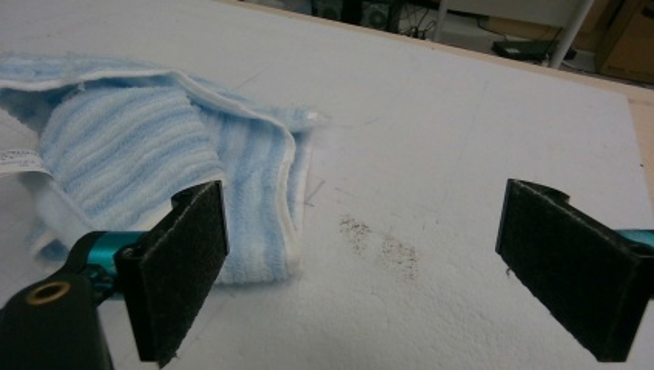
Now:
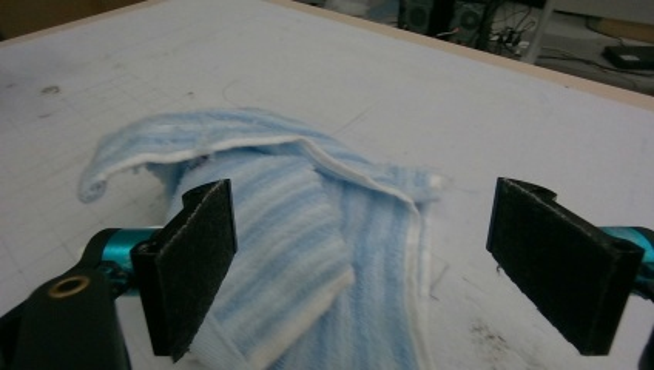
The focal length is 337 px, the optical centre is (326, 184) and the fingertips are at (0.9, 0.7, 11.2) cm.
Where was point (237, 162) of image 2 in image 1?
[108, 92]
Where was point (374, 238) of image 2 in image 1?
[253, 161]
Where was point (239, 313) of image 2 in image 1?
[111, 210]
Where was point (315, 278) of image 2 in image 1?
[185, 176]
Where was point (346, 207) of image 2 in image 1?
[225, 135]
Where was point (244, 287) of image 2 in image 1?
[116, 189]
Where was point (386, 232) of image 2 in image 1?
[265, 156]
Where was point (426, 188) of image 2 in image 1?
[302, 120]
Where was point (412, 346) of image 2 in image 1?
[280, 230]
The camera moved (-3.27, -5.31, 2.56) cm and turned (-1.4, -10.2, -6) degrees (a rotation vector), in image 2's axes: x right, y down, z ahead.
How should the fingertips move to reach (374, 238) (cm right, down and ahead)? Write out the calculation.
In image 1: (253, 161)
Lens distortion: small
With the camera's turn undone = (253, 161) rotated by (1.4, 10.2, 6) degrees = (317, 149)
Shift in y = 149 − 238 = -89 px
Pixels from centre = 149 − 184 = -35 px
Depth = (focal length × move down − pixels from centre × move ahead) ÷ shift = (337 × (-5.31) − (-35) × 2.56) ÷ (-89) = (-1789.47 − (-89.6)) ÷ (-89) = -1699.87 ÷ (-89) = 19.1 cm
Right of the camera = (x − centre x) × depth ÷ focal length = (374 − 326) × 19.1 ÷ 337 = 2.7 cm
Down from the camera = (y − centre y) × depth ÷ focal length = (238 − 184) × 19.1 ÷ 337 = 3.1 cm
Offset = (right, down, depth) − fingertips = (2.7, 3.1, 19.1) − (0.9, 0.7, 11.2) = (1.8, 2.4, 7.9) cm
Would closing now pinch that exact spot? no
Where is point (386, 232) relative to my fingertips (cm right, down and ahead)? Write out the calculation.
In image 1: (265, 156)
Lens distortion: small
With the camera's turn undone = (265, 156) rotated by (1.4, 10.2, 6) degrees = (329, 145)
Shift in y = 145 − 232 = -87 px
Pixels from centre = 145 − 184 = -39 px
Depth = (focal length × move down − pixels from centre × move ahead) ÷ shift = (337 × (-5.31) − (-39) × 2.56) ÷ (-87) = (-1789.47 − (-99.84)) ÷ (-87) = -1689.63 ÷ (-87) = 19.4 cm
Right of the camera = (x − centre x) × depth ÷ focal length = (386 − 326) × 19.4 ÷ 337 = 3.5 cm
Down from the camera = (y − centre y) × depth ÷ focal length = (232 − 184) × 19.4 ÷ 337 = 2.8 cm
Offset = (right, down, depth) − fingertips = (3.5, 2.8, 19.4) − (0.9, 0.7, 11.2) = (2.6, 2.1, 8.2) cm
Would closing now pinch that exact spot? no
